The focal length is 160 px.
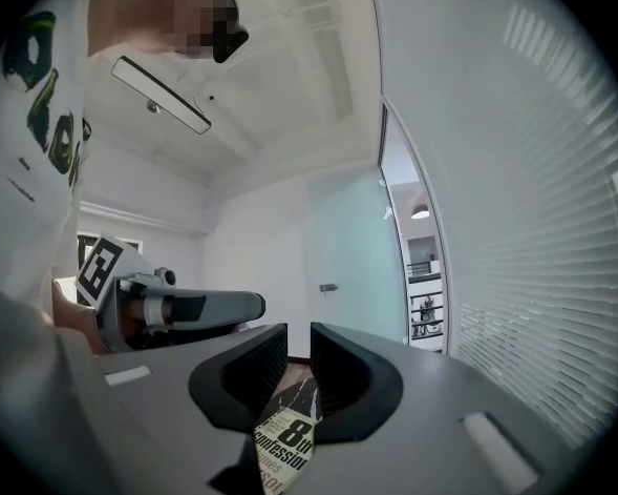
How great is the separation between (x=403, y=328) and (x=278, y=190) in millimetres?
2564

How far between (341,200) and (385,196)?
0.550 meters

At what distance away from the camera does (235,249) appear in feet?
7.140

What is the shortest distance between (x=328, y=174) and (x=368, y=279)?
4.802 feet

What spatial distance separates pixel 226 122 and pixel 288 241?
1.864 m

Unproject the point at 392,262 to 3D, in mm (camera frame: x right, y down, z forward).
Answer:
(959, 168, 1700)

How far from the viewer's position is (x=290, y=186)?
2413 mm

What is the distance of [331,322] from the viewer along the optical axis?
175.7cm

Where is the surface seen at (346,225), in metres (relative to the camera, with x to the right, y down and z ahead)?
(0.464, -0.270, 1.911)

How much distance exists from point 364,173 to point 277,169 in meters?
1.331

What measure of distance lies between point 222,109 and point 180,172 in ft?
4.066

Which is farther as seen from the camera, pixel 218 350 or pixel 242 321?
pixel 242 321

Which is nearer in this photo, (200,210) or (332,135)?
(332,135)

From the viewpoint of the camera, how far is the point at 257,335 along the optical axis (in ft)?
0.293

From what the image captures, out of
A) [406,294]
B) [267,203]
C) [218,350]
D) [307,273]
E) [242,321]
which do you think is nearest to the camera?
[218,350]

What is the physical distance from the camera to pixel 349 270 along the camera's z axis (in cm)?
182.7

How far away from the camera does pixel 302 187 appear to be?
2.272m

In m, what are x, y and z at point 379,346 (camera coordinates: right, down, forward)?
(0.037, 0.051, 0.071)

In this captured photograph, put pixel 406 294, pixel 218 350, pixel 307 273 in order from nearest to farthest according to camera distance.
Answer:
pixel 218 350 → pixel 406 294 → pixel 307 273

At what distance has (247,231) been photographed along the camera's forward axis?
2.255 m

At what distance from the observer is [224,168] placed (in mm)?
2421

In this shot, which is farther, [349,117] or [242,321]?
[349,117]

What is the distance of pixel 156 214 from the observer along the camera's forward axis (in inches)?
85.92
